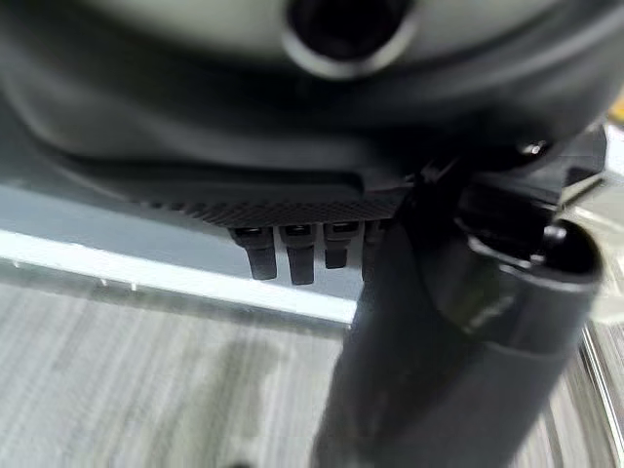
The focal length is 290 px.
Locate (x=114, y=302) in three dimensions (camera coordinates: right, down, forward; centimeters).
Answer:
(-32.9, 8.9, 46.0)

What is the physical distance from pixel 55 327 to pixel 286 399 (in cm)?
35.6

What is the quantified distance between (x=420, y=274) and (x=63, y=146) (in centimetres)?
7.2

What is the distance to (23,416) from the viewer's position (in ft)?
1.222

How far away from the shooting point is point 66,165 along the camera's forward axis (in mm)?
58

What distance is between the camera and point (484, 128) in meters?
0.052

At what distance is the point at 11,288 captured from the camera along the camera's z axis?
0.422 metres

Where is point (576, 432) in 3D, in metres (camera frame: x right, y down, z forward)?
(0.554, 0.414, 0.646)

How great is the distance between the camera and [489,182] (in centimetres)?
5.4

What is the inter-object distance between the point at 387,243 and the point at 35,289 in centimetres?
57.6

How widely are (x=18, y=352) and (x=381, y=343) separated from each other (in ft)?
1.831

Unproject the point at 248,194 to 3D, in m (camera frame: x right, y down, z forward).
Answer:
(-0.018, -0.012, 0.069)

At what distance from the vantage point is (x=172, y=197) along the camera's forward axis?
0.066 m

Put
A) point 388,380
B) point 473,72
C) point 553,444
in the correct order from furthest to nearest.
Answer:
point 553,444 → point 388,380 → point 473,72

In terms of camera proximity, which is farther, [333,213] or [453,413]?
[333,213]

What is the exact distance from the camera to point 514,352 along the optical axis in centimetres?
5.1

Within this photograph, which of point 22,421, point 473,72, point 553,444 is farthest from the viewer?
point 553,444

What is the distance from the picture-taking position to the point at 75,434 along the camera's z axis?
0.384m

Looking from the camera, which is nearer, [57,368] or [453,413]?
[453,413]

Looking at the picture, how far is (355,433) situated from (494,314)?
5.2 centimetres

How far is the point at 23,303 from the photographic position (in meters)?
0.421

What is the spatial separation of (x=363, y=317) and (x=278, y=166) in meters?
0.042
